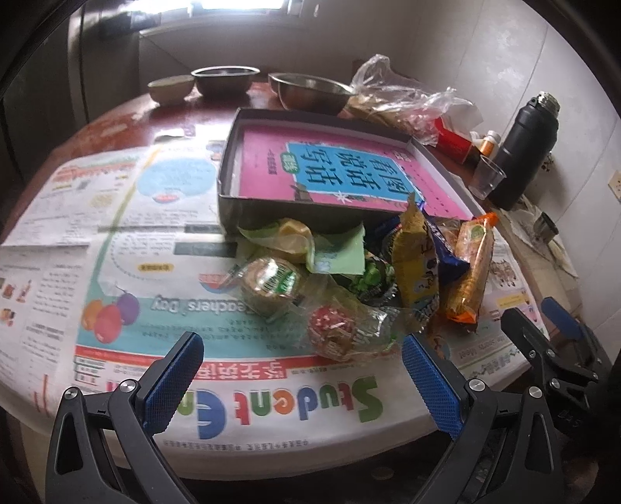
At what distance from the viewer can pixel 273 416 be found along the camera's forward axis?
0.118 metres

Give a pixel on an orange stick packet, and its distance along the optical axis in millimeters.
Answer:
[470, 271], 152 millimeters

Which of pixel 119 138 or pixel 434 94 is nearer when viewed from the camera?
pixel 119 138

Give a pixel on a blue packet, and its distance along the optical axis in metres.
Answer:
[446,248], 0.163 metres

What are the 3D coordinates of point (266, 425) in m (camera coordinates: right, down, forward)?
(-0.023, 0.092, 0.115)

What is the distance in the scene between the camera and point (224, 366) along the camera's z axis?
0.430ft

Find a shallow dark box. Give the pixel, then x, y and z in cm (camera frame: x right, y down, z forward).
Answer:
(227, 202), at (-5.6, -4.5, 16.1)

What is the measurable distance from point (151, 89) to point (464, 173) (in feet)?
2.327

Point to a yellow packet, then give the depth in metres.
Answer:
[417,260], 0.135 metres

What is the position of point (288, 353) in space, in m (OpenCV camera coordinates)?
(-0.011, 0.056, 0.145)

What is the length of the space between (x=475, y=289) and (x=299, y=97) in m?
0.399

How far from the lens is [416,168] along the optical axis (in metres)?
0.331

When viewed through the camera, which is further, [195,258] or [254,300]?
[195,258]

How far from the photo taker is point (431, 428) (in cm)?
12.6

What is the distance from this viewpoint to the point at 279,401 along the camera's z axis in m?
0.125

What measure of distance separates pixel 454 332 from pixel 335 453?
0.141 meters

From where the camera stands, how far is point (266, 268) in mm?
153

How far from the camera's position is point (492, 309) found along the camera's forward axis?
203mm

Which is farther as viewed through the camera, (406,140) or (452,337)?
(406,140)

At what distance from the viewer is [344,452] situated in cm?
11.4

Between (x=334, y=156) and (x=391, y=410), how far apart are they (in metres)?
0.289
